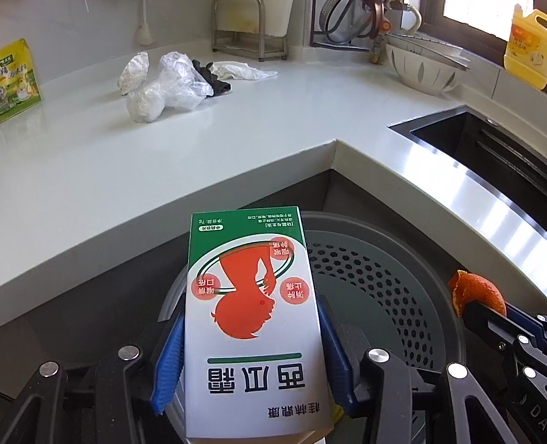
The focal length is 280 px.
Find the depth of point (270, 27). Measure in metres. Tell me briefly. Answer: Along the camera's viewing axis, point (270, 27) is 0.499 m out.
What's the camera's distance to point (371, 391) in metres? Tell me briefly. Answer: Looking through the camera, point (371, 391) is about 0.066 m away.
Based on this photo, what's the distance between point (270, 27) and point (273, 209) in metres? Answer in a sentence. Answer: Taking depth into account, point (270, 27) and point (273, 209) are 0.554 m apart.
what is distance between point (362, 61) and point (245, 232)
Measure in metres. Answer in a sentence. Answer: A string stretched from point (362, 61) to point (245, 232) would measure 0.787 m.
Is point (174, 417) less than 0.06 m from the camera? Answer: no
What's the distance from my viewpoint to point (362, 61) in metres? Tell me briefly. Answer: The camera depth at point (362, 61) is 0.689 m.
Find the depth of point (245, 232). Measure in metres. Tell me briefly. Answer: The z-distance from the camera to point (245, 232) is 0.122 m.
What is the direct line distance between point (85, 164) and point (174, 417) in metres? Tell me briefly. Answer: The 3D distance between point (85, 164) and point (174, 417) comes to 0.238 m.
